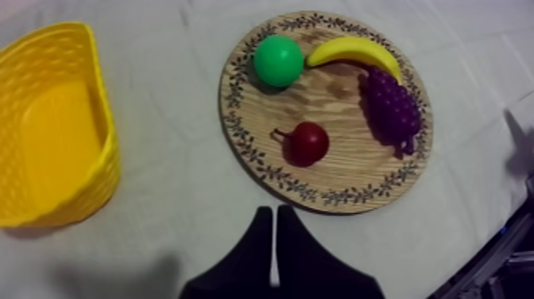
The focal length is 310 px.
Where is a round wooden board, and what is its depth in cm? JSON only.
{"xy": [342, 171], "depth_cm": 39.2}
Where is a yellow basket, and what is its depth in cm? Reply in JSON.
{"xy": [55, 151], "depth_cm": 34.6}
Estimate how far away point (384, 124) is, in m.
0.399
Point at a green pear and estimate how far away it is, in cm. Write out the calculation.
Location: (278, 60)
Edges: (253, 61), (303, 61)
Span in the image = 303 - 253 = 50 px
True span ≈ 6.4 cm
Distance = focal length × true span / span in the image = 310 × 6.4 / 50 = 39.7 cm
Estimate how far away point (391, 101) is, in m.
0.387
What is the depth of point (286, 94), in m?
0.422
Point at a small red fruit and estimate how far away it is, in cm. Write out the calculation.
Location: (308, 143)
Edges: (299, 124), (312, 165)
Span in the image = √((312 - 299)² + (165 - 124)²) = 43 px
True span ≈ 5.2 cm
Distance = focal length × true span / span in the image = 310 × 5.2 / 43 = 37.5 cm
